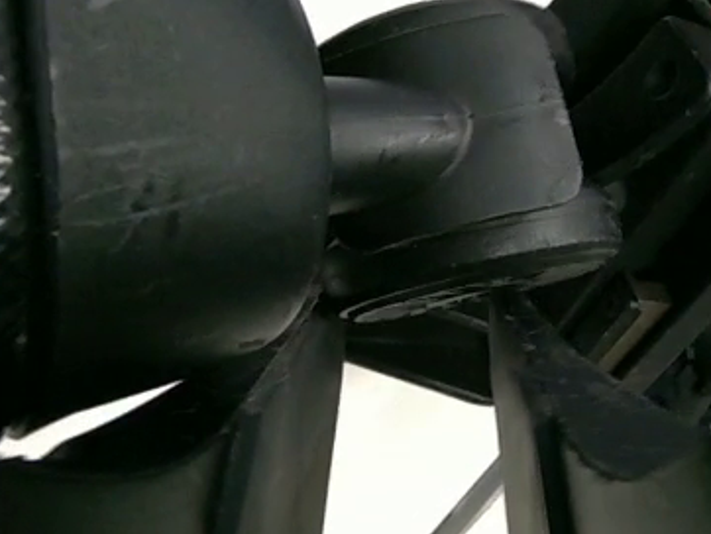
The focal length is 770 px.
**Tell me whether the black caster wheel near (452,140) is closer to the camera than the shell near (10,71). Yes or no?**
No.

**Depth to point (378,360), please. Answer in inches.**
7.4 inches.

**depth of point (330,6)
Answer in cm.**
I'd estimate 32.6 centimeters.

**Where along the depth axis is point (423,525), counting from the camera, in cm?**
Depth: 35.6 centimeters.

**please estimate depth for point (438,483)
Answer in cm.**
The depth is 36.1 centimeters.

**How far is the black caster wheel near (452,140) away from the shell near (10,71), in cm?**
Roughly 6.6 centimeters.

